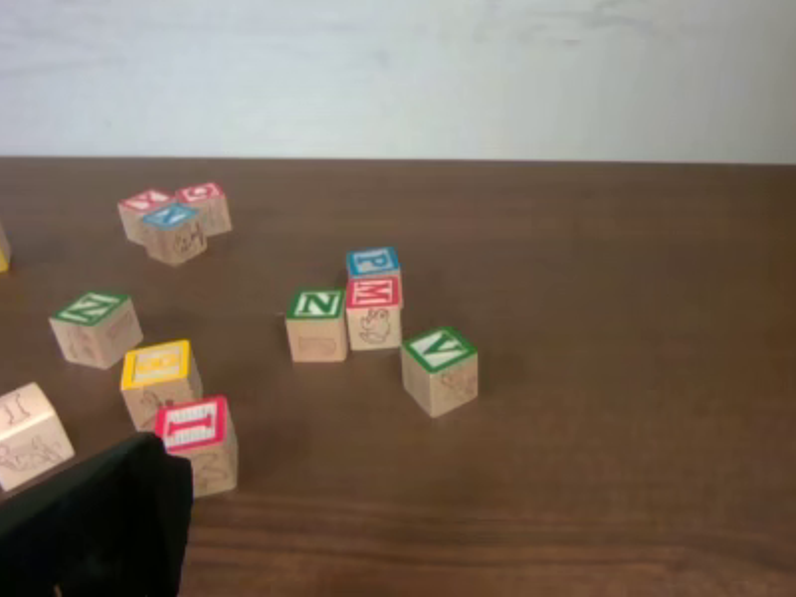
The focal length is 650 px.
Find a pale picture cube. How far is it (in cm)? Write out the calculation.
Pixel: (92, 325)
Endpoints: (85, 295), (109, 367)
Span in the image = √((109 − 85)² + (367 − 295)²) = 76 px
Real span ≈ 4.3 cm
Distance = focal length × real span / span in the image = 650 × 4.3 / 76 = 36.8 cm
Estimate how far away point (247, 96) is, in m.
0.597
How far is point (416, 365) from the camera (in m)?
0.330
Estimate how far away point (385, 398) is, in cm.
34.7
